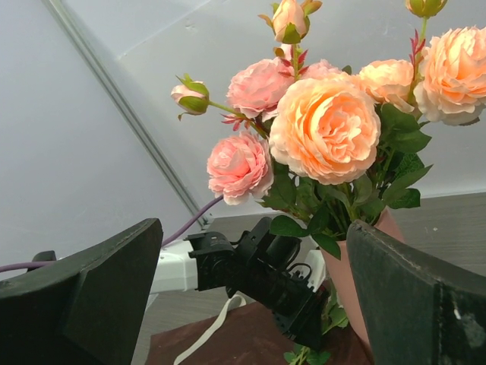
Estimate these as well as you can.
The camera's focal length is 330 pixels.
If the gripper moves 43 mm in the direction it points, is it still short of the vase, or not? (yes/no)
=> Yes
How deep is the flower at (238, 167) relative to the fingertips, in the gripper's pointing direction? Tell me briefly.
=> 116 mm along the approach axis.
